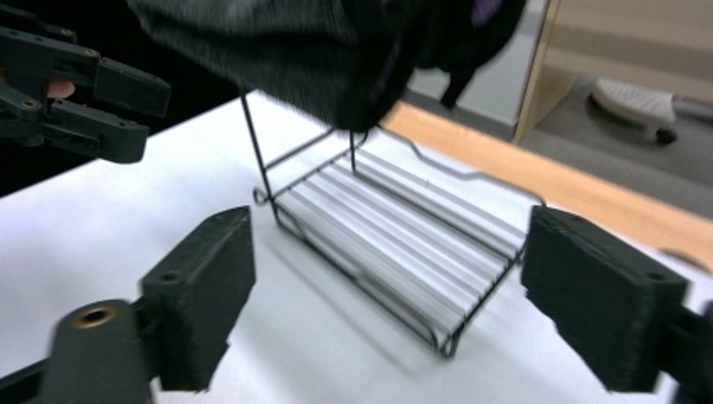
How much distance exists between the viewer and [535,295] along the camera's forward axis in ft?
0.301

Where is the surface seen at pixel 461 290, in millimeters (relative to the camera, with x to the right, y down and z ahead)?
(83, 70, 288)

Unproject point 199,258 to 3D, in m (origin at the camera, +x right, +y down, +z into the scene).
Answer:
(-0.031, 0.011, 0.071)

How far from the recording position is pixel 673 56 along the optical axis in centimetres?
103.1

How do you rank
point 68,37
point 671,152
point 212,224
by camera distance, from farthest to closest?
1. point 671,152
2. point 68,37
3. point 212,224

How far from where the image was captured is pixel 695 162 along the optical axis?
4.321 ft

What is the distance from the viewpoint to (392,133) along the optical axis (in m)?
0.453

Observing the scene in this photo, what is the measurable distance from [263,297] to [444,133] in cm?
31.9

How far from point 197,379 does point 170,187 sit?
38.3 centimetres

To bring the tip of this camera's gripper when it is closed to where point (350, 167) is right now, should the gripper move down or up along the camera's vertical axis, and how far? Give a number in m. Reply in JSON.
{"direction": "up", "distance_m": 0.045}

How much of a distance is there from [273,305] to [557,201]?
0.994ft

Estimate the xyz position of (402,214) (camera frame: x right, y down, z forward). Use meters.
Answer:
(0.045, 0.013, 0.353)

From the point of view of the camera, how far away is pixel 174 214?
0.371m

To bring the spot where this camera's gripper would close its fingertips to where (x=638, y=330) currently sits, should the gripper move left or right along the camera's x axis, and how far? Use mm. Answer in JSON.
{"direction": "right", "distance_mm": 42}

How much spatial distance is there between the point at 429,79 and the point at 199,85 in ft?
3.139

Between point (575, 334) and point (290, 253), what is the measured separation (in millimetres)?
269

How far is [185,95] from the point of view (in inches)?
56.01

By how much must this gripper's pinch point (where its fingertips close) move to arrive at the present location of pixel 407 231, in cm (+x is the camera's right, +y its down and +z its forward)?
(3.9, 2.1, 22.5)

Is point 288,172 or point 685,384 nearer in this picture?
point 685,384

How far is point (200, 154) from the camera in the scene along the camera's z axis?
452 mm

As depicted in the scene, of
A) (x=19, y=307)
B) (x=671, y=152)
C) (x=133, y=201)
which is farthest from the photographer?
(x=671, y=152)

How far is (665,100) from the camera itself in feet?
4.739

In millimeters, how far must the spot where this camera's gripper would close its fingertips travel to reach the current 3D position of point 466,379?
179

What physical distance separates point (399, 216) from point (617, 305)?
0.933ft

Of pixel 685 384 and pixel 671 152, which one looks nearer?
pixel 685 384

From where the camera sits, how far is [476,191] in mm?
375

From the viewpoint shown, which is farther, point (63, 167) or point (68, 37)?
point (63, 167)
